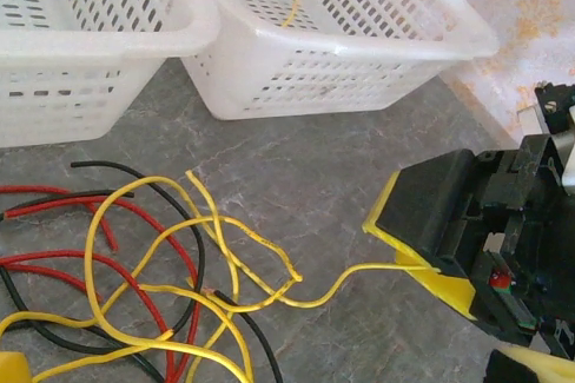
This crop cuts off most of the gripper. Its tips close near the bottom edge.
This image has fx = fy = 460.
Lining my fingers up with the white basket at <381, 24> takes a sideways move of twelve centimetres to the right.
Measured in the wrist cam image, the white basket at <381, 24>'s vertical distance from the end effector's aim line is three centimetres up.
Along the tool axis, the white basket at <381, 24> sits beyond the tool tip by forty-one centimetres.
